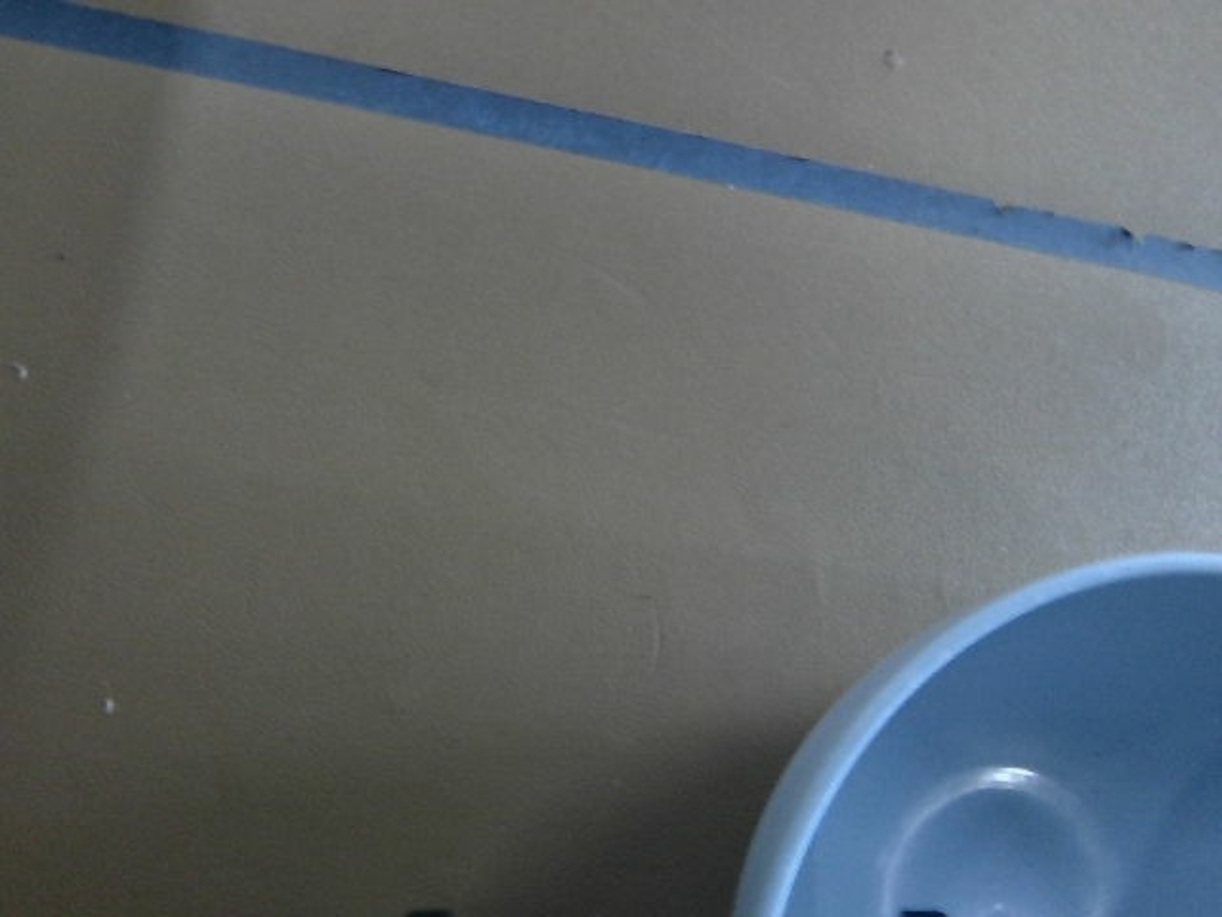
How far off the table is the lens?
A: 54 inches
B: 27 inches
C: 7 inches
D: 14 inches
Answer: C
